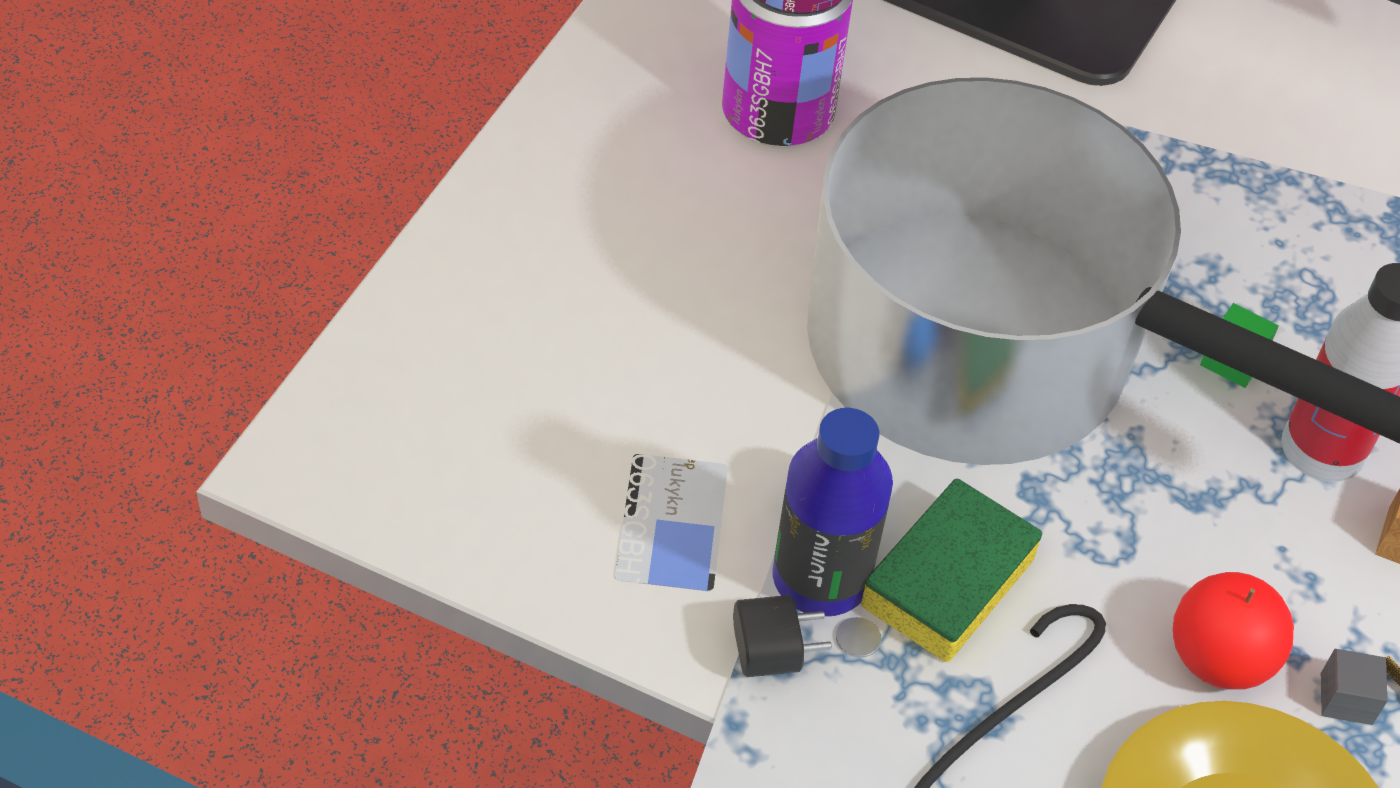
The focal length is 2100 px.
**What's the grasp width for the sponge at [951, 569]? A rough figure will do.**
6 cm

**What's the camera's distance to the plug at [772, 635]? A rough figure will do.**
109 cm

